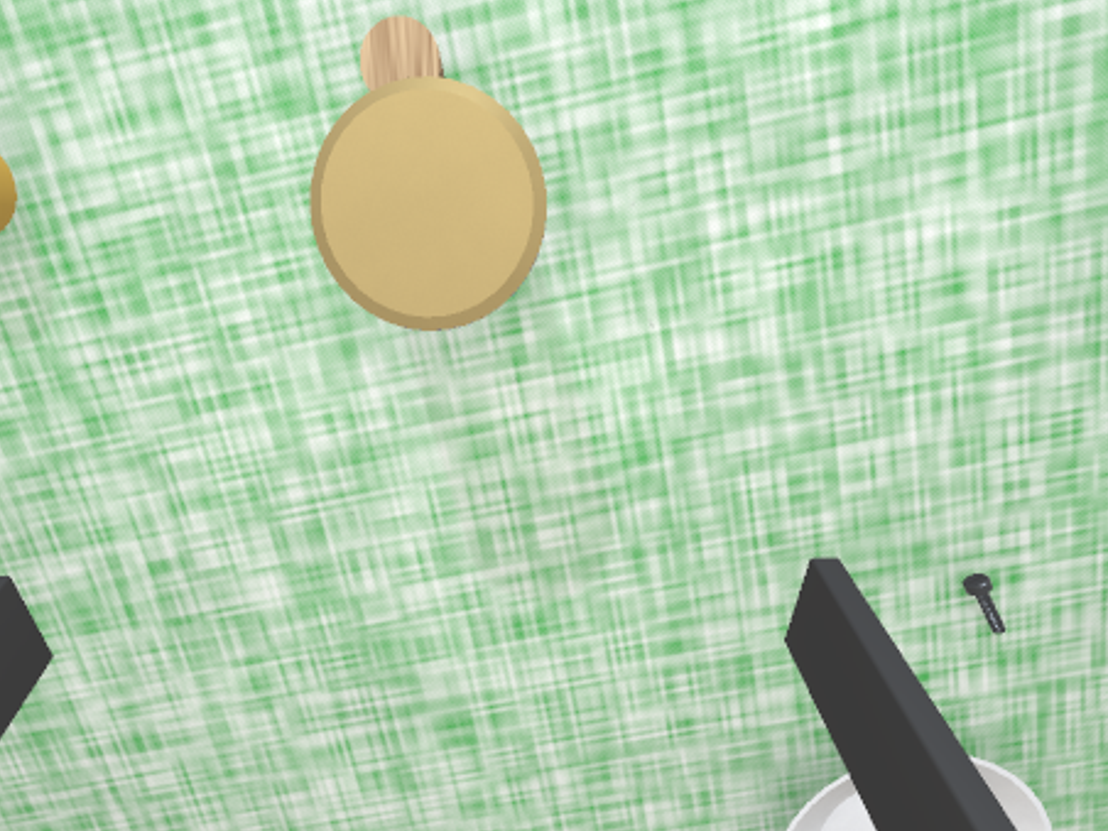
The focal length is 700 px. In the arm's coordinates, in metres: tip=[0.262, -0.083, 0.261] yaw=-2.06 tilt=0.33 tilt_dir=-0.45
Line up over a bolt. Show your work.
Bolt: pixel (984, 599)
Spot straight below the gripper: (471, 383)
Gap right in the image: about 0.247 m
Gap up in the image: about -0.110 m
Image right, in the arm's axes = (cos(yaw), sin(yaw)) = (cos(-2.06), sin(-2.06)) = (-0.470, -0.883)
Image up, in the arm's axes = (-sin(yaw), cos(yaw)) = (0.883, -0.470)
Move = gap right * image right + gap up * image up = 0.247 * (-0.470, -0.883) + (-0.110) * (0.883, -0.470) = (-0.213, -0.166) m
New position = tip + move = (0.262, -0.083) + (-0.213, -0.166) = (0.049, -0.249) m
Length of the move = sqrt((-0.213)^2 + (-0.166)^2) = 0.270 m
Lined up before moving (within 0.02 m)? 0.270 >= 0.02, so no
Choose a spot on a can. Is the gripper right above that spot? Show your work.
Can: pixel (427, 204)
Spot straight below the gripper: (471, 383)
Gap right in the image: about -0.007 m
Gap up in the image: about 0.063 m
Image right, in the arm's axes = (cos(yaw), sin(yaw)) = (cos(-2.06), sin(-2.06)) = (-0.470, -0.883)
Image up, in the arm's axes = (-sin(yaw), cos(yaw)) = (0.883, -0.470)
Move = gap right * image right + gap up * image up = -0.007 * (-0.470, -0.883) + 0.063 * (0.883, -0.470) = (0.059, -0.023) m
New position = tip + move = (0.262, -0.083) + (0.059, -0.023) = (0.321, -0.106) m
Length of the move = sqrt(0.059^2 + (-0.023)^2) = 0.063 m
Lined up (within 0.02 m)? 0.063 >= 0.02, so no
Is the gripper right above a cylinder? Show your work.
Cylinder: pixel (398, 52)
Spot straight below the gripper: (471, 383)
Gap right in the image: about -0.023 m
Gap up in the image: about 0.129 m
Image right, in the arm's axes = (cos(yaw), sin(yaw)) = (cos(-2.06), sin(-2.06)) = (-0.470, -0.883)
Image up, in the arm's axes = (-sin(yaw), cos(yaw)) = (0.883, -0.470)
Move = gap right * image right + gap up * image up = -0.023 * (-0.470, -0.883) + 0.129 * (0.883, -0.470) = (0.125, -0.040) m
New position = tip + move = (0.262, -0.083) + (0.125, -0.040) = (0.387, -0.123) m
Length of the move = sqrt(0.125^2 + (-0.040)^2) = 0.131 m
Lined up (within 0.02 m)? 0.131 >= 0.02, so no
